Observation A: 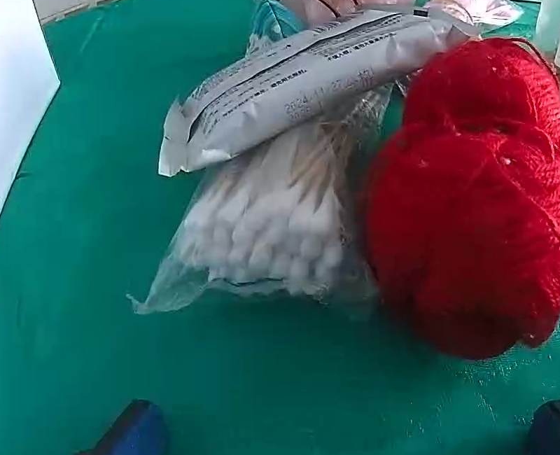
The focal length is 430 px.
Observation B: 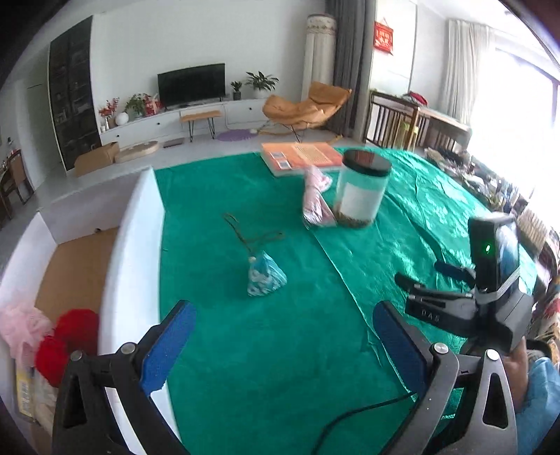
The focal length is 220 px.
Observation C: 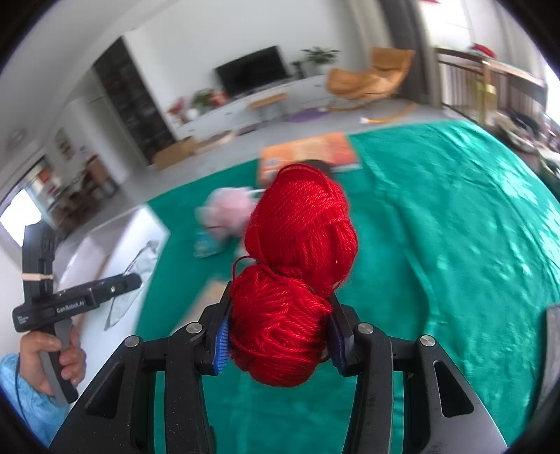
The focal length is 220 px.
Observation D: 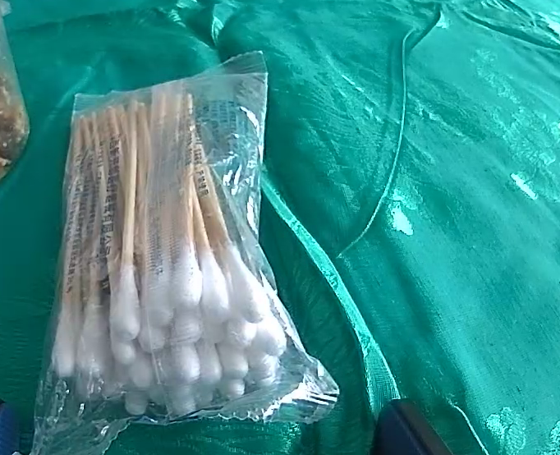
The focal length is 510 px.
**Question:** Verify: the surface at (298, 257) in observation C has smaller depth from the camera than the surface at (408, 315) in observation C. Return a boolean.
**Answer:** true

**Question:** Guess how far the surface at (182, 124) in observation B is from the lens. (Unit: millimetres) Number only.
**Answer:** 2105

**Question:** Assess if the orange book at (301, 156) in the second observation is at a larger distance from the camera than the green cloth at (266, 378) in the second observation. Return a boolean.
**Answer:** true

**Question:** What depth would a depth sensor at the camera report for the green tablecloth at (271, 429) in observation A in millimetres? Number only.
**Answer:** 102

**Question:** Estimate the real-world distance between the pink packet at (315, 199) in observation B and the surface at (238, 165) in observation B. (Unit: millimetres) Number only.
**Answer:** 253

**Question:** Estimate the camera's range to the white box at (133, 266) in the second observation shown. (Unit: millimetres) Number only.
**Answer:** 177

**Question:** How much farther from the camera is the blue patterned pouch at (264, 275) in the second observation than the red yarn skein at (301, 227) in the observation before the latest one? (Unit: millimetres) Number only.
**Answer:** 148

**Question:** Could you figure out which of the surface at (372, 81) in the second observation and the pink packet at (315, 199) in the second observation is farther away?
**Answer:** surface at (372, 81) in the second observation

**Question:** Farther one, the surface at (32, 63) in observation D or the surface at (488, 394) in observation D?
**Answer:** surface at (32, 63) in observation D

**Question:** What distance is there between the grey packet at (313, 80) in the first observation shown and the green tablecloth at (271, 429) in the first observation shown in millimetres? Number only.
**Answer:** 106

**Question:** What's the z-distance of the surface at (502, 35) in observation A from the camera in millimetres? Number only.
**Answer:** 256

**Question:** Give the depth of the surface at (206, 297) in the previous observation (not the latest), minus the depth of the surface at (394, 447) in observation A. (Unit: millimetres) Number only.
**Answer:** 210

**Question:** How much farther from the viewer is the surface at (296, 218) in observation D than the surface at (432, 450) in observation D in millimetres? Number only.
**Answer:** 63

